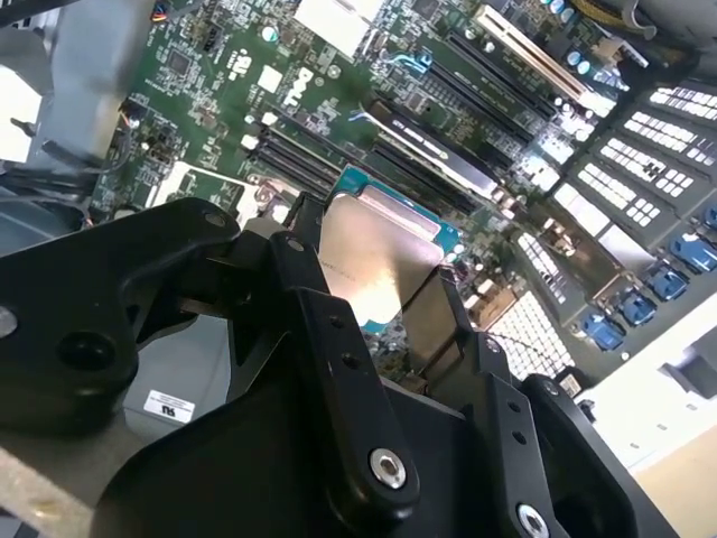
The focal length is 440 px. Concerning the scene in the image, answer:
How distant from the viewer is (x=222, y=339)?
35.8 cm

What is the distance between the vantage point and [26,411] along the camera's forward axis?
5.4 cm

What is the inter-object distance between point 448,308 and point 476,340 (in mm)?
19

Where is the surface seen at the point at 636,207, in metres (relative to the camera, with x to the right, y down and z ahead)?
(0.161, -0.035, 0.253)

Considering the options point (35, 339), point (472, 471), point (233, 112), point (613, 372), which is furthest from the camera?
point (233, 112)

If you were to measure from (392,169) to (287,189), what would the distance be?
0.078 metres

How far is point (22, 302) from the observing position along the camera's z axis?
0.062m

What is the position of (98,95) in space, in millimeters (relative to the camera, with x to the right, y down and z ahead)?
(-181, -120, 305)

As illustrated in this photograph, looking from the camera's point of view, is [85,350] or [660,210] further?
[660,210]

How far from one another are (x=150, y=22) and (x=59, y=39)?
0.063 metres

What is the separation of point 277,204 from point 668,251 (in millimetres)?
246

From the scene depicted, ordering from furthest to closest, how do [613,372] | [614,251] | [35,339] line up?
[614,251]
[613,372]
[35,339]

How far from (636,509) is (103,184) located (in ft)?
1.167

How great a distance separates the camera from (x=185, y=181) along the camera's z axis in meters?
0.322

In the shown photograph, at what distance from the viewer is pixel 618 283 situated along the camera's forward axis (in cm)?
24.4

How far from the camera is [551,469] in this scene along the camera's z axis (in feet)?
0.330

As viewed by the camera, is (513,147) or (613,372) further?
(513,147)

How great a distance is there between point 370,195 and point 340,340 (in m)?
0.064

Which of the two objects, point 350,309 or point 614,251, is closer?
point 350,309

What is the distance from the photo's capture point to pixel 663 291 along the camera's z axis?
0.233 metres

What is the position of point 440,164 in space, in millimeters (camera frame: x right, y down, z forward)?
(46, -58, 246)

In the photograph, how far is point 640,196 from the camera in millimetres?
255

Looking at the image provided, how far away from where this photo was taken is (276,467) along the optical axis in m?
0.064
